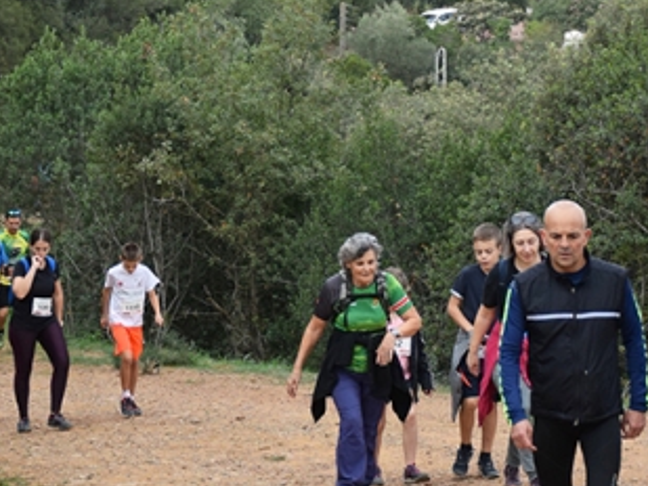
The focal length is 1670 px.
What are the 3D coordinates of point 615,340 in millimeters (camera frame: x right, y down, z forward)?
(1277, 424, 7528)

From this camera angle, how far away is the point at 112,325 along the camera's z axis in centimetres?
1561

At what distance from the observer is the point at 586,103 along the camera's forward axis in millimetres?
22378

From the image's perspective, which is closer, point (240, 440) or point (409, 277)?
point (240, 440)

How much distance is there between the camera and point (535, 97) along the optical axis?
23.6 meters

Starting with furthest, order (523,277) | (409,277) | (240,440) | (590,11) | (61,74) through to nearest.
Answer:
(590,11) → (61,74) → (409,277) → (240,440) → (523,277)

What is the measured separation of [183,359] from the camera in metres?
22.4

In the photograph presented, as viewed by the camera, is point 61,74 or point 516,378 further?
point 61,74

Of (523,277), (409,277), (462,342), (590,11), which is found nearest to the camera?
(523,277)

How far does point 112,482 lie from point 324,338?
10.8 meters

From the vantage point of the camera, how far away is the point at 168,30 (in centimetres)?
2861

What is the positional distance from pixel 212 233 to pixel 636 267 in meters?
7.00

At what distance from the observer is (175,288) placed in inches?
1033

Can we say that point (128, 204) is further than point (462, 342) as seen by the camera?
Yes

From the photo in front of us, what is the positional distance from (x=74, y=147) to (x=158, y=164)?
10.9 ft

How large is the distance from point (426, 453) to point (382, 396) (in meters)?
2.81

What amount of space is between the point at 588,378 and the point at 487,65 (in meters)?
30.5

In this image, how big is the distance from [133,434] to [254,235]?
10.9 m

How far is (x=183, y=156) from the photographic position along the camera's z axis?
2560 centimetres

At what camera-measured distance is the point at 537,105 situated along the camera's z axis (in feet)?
75.9

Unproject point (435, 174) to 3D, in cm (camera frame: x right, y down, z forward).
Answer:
(156, -97, 2378)

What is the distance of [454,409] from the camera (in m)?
12.6

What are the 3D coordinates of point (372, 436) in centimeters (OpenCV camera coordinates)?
(31, 127, 1120)
